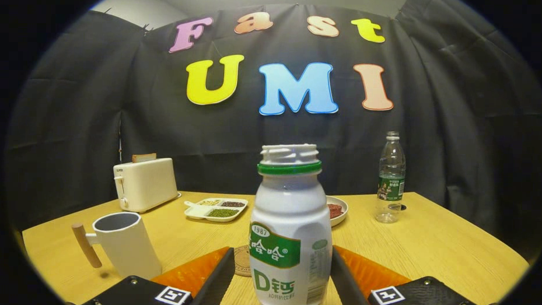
The distance separating the juice bottle at (290, 237) and point (374, 249) is roughly 247 mm.
The pale wooden desk at (431, 244) sits 202 mm from the camera.
The photo places the divided tray at (215, 209) at a depth of 451 mm.
The depth of the plate at (338, 210) is 402 mm.
As for the coaster at (242, 259) and the toaster at (145, 183), the farther away is the toaster.
